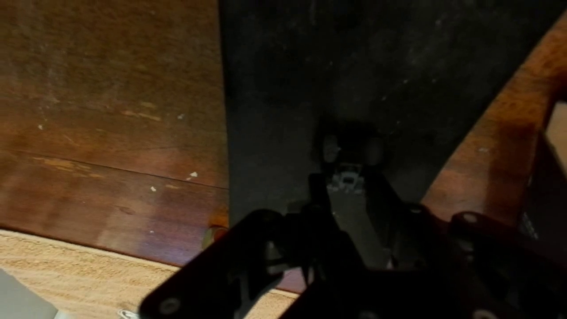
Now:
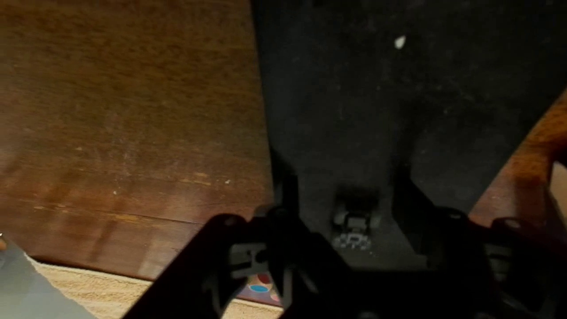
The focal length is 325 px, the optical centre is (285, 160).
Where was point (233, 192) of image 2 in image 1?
[187, 131]
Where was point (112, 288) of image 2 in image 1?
[46, 255]
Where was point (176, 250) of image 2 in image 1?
[123, 209]
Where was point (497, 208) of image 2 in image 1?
[482, 163]
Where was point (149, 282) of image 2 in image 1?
[91, 249]
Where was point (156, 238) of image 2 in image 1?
[98, 193]
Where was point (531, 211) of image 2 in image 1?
[517, 168]
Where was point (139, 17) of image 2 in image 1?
out of view
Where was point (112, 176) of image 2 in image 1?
[35, 103]
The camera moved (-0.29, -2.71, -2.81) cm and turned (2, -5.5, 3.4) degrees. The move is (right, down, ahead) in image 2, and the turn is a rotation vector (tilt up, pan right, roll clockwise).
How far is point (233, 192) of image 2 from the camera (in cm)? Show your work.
In image 1: (187, 131)
Lens distortion: small
Without the rotation = (187, 131) rotated by (-2, 5.5, -3.4) degrees = (219, 148)
Shift in y = 148 - 192 = -44 px
Pixels from centre = 148 - 160 = -12 px
Depth = (focal length * move down - pixels from centre * move ahead) / shift = (325 * (-2.71) - (-12) * (-2.81)) / (-44) = (-880.75 - 33.72) / (-44) = -914.47 / (-44) = 20.8 cm
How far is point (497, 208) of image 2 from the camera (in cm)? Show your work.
In image 1: (482, 163)
Lens distortion: small
Without the rotation = (482, 163) rotated by (-2, 5.5, -3.4) degrees = (528, 161)
Shift in y = 161 - 208 = -47 px
Pixels from centre = 161 - 160 = 1 px
Depth = (focal length * move down - pixels from centre * move ahead) / shift = (325 * (-2.71) - 1 * (-2.81)) / (-47) = (-880.75 - (-2.81)) / (-47) = -877.94 / (-47) = 18.7 cm
